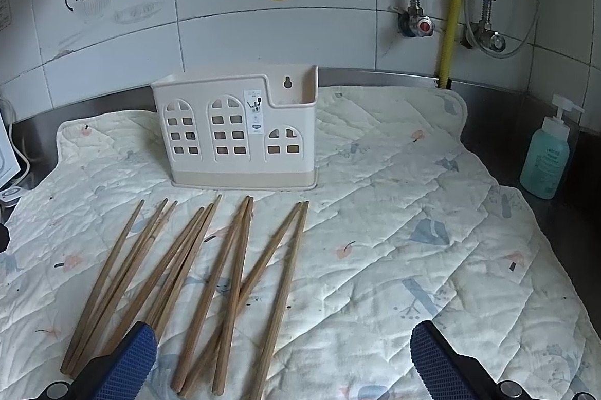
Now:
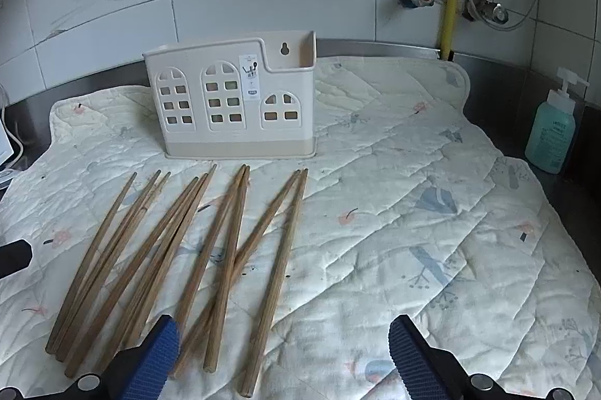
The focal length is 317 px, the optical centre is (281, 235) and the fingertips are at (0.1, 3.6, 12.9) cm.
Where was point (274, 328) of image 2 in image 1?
[276, 355]
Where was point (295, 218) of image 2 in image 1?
[296, 250]
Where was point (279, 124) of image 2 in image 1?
[281, 157]
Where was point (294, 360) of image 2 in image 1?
[294, 385]
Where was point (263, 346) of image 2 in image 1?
[266, 371]
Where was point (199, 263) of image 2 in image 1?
[206, 292]
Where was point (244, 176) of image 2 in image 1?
[248, 207]
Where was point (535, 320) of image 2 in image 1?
[520, 346]
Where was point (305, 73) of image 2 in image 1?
[307, 109]
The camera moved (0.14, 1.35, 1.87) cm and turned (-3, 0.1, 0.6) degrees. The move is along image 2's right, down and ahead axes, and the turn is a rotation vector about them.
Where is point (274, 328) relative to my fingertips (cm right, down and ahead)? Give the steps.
Same point in image 1: (276, 355)
Lens distortion: small
Without the rotation = (276, 355) rotated by (3, -0.1, -0.6) degrees = (277, 336)
Disparity in y = 336 − 328 = 8 px, too small to triangulate
Depth by eye ≈ 19.9 cm
Right of the camera ≈ -0.4 cm
Down from the camera ≈ 6.0 cm
From the fingertips = (right, down, depth) − fingertips = (-0.4, 6.0, 19.9) − (0.1, 3.6, 12.9) = (-0.5, 2.4, 7.0) cm
Would closing now pinch that exact spot? no
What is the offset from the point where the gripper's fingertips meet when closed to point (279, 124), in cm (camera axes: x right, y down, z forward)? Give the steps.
Same point in image 1: (281, 157)
Lens distortion: too large to triangulate
Depth by eye ≈ 33.5 cm
Right of the camera ≈ -0.2 cm
Down from the camera ≈ -12.3 cm
From the fingertips = (right, down, depth) − fingertips = (-0.2, -12.3, 33.5) − (0.1, 3.6, 12.9) = (-0.3, -15.9, 20.6) cm
Would closing now pinch that exact spot? no
